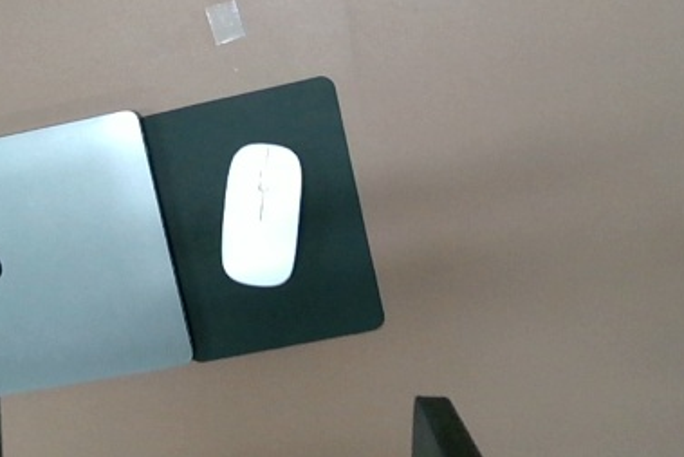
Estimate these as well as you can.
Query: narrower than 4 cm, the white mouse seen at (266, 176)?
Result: nope
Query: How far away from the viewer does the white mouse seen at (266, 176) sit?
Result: about 54.8 cm
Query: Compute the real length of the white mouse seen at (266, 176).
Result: about 11.3 cm
